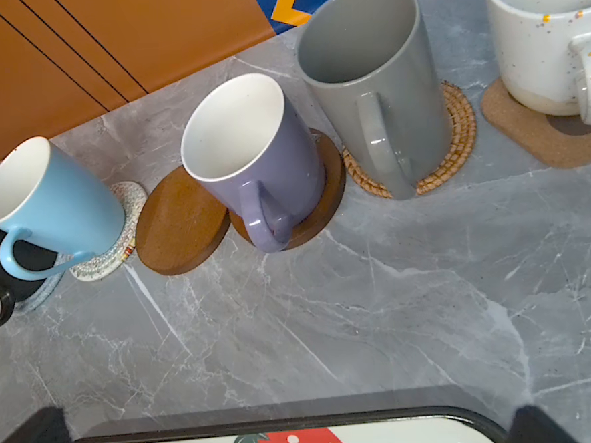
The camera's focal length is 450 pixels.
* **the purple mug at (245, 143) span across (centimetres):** 7.7
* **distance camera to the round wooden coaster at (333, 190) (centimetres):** 36.1
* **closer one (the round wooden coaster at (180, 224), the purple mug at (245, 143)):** purple mug
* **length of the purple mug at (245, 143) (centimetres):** 11.5
